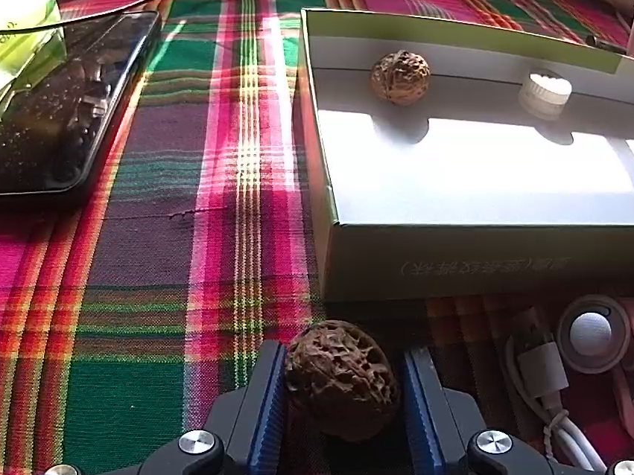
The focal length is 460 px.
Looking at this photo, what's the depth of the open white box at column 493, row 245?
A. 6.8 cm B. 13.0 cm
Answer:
B
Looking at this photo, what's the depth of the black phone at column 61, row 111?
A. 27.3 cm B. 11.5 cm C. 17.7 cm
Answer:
C
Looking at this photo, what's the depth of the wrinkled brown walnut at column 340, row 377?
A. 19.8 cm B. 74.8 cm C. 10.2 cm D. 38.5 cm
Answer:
C
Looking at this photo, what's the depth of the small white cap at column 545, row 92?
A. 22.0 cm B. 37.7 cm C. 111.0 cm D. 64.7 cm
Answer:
A
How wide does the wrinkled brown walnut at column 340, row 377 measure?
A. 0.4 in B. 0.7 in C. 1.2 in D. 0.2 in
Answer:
C
